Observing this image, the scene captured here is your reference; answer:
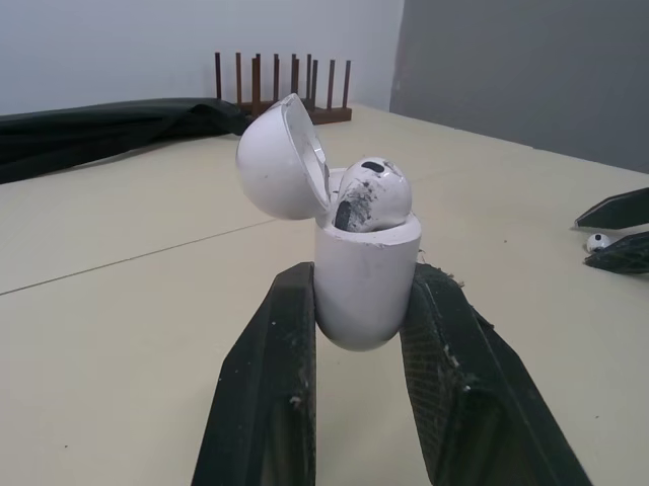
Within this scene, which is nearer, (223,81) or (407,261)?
(407,261)

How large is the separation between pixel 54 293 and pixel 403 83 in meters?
0.856

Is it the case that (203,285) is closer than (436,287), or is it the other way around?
(436,287)

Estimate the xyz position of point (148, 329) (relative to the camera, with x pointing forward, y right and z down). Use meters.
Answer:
(0.198, -0.089, 0.043)

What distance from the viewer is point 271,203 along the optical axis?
7.4 centimetres

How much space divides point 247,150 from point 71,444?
135 mm

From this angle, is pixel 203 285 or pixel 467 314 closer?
pixel 467 314

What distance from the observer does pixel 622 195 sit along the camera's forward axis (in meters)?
0.315

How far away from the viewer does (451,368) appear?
0.061 meters

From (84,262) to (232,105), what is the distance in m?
0.387

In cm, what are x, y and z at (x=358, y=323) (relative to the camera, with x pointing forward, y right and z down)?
(7.8, 0.6, 1.6)

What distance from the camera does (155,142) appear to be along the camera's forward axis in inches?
19.90

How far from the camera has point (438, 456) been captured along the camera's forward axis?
6.6cm

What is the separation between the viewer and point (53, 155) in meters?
0.401

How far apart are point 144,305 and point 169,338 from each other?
3.5 cm

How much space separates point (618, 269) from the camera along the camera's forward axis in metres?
0.276

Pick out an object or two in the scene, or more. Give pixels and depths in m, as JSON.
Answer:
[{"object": "rack", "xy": [333, 115], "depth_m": 0.674}]

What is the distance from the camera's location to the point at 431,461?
0.230 ft
